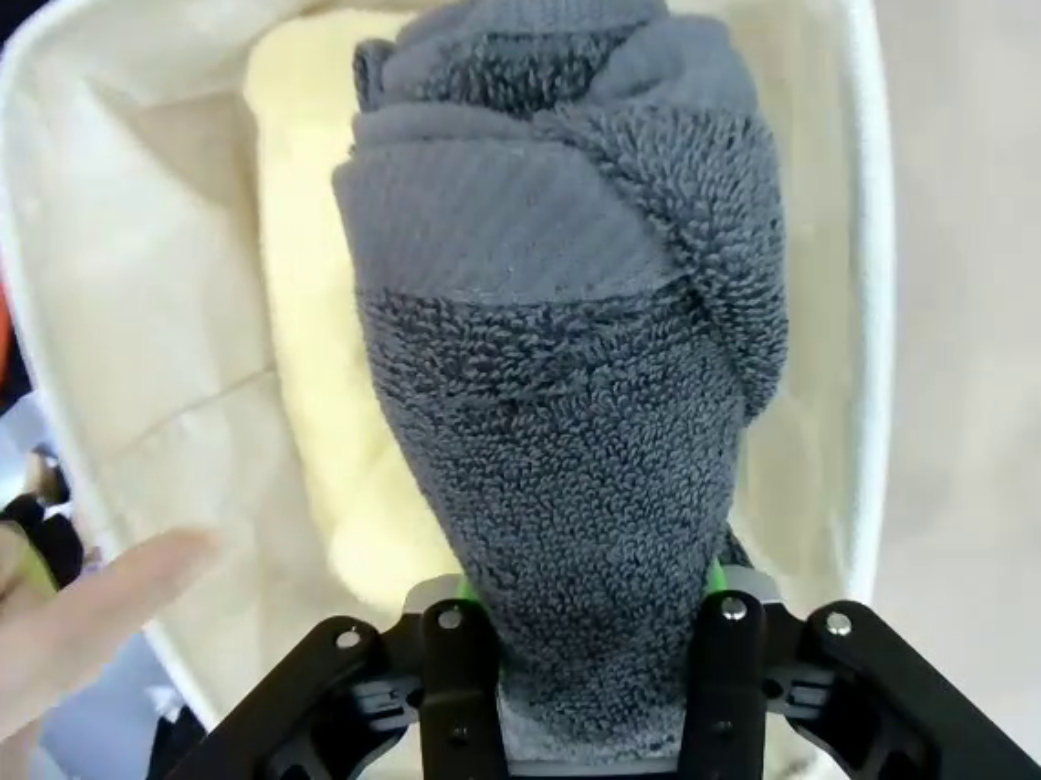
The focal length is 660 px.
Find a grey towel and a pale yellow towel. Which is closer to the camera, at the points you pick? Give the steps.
Grey towel: pixel (557, 187), depth ≈ 7.9 cm
Pale yellow towel: pixel (378, 528), depth ≈ 22.2 cm
Comparison: 7.9 < 22.2
Answer: grey towel
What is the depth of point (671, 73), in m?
0.081
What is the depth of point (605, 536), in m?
0.096
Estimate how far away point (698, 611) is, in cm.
10.6
